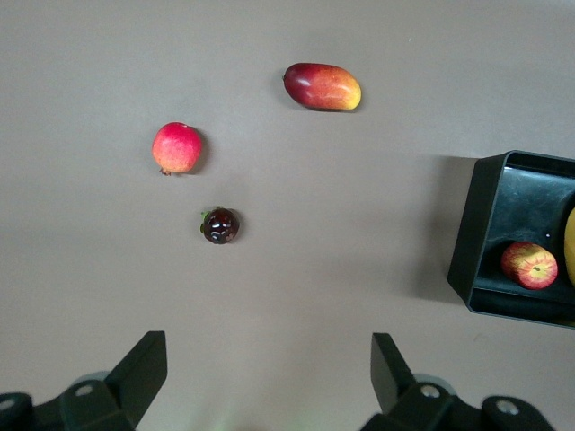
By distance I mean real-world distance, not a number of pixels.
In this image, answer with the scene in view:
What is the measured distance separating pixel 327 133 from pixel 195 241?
0.299m

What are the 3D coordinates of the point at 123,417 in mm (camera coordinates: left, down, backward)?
(43, 51, -89)

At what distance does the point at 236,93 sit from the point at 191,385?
0.550 meters

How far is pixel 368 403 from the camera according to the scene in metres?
0.662

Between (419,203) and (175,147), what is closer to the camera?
(175,147)

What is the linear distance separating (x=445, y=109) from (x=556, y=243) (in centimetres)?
30.6

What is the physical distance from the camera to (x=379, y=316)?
0.631 meters

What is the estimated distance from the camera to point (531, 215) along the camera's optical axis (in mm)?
590

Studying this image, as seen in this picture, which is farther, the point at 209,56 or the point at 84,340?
the point at 84,340

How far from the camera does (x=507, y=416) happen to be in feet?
0.304

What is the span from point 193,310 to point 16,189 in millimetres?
383

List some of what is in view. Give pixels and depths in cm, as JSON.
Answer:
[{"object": "apple", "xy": [529, 265], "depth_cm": 53.7}, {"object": "box", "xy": [475, 233], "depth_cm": 53.0}]

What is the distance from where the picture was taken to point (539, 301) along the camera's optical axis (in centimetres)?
60.3

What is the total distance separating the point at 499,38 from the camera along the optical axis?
0.545 metres

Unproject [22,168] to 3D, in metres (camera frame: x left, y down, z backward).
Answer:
(0.474, -0.091, -0.612)

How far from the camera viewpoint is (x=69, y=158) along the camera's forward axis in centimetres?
60.6

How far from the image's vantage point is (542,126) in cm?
56.5

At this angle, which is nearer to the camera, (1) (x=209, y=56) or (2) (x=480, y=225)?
(2) (x=480, y=225)
